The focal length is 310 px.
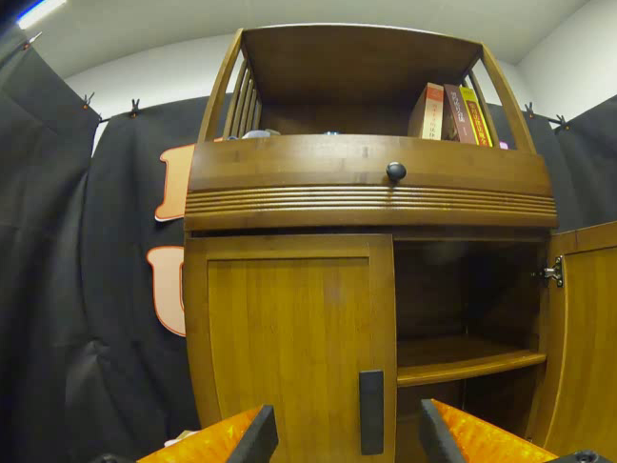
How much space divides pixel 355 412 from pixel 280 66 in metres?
0.901

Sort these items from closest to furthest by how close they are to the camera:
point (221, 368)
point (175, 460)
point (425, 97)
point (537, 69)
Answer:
point (175, 460) → point (221, 368) → point (425, 97) → point (537, 69)

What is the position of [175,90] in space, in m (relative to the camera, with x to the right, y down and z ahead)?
(-0.668, -0.807, 1.257)

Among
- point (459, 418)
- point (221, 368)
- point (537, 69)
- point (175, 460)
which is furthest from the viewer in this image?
point (537, 69)

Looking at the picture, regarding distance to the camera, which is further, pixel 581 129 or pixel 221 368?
pixel 581 129

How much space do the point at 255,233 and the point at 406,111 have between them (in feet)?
2.566

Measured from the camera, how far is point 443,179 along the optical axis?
15.54 inches

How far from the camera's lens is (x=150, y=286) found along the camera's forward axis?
910 mm

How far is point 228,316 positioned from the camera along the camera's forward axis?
0.372 metres

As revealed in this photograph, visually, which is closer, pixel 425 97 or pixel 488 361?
pixel 488 361

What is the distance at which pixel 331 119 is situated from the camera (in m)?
0.888

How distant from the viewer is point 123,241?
938 millimetres

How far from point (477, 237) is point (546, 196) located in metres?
0.159

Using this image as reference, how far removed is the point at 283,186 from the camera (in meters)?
0.400

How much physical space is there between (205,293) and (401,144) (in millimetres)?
357

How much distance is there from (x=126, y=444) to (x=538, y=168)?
1.407 m

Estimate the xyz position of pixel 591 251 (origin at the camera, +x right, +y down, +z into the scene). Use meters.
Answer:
(0.376, 0.013, 0.277)

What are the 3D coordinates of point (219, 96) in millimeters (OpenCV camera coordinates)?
(-171, -289, 504)

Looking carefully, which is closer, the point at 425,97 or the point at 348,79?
the point at 425,97

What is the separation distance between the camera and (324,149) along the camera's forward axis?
16.35 inches

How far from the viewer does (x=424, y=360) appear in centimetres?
43.5

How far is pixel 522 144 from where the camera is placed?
442 mm

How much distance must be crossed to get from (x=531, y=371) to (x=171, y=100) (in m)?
1.651
